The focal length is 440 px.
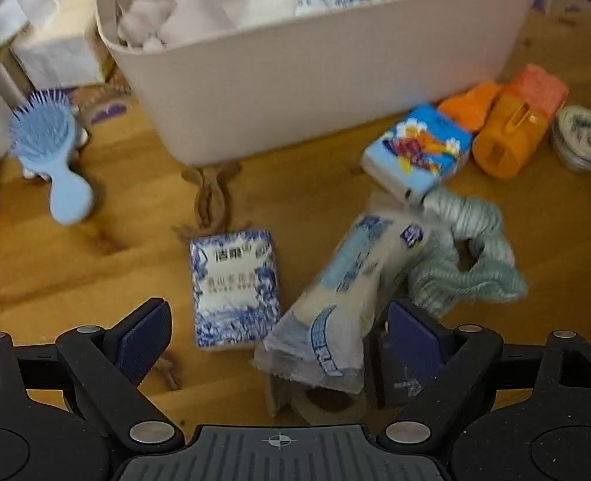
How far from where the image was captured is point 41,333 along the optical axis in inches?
9.77

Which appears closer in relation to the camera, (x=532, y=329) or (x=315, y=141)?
(x=532, y=329)

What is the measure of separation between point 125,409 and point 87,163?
0.935 feet

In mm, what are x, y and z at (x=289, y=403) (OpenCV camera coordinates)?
(-3, 87, 221)

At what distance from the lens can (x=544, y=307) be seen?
0.240 m

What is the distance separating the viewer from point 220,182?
0.913 ft

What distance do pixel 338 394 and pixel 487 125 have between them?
18.9 centimetres

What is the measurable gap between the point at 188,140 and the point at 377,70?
122 millimetres

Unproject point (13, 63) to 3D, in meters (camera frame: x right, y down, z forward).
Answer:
(-0.252, -0.153, 0.304)

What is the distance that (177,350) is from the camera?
243 mm

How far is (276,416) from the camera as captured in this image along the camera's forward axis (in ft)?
0.736

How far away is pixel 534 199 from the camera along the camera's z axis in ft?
0.894

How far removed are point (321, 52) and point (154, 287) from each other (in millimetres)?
171

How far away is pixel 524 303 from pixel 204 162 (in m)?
0.225

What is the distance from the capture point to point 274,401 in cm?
22.2

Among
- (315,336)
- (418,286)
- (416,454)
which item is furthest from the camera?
(418,286)

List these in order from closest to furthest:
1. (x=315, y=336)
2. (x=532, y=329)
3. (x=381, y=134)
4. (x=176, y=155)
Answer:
(x=315, y=336)
(x=532, y=329)
(x=176, y=155)
(x=381, y=134)

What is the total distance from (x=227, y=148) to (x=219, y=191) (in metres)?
0.028

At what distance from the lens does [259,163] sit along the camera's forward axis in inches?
11.65

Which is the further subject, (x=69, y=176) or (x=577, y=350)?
(x=69, y=176)

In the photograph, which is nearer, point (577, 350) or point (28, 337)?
point (577, 350)

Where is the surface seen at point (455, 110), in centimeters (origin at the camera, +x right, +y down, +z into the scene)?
(11.4, -9.0, 28.4)

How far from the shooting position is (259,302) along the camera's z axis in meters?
0.229
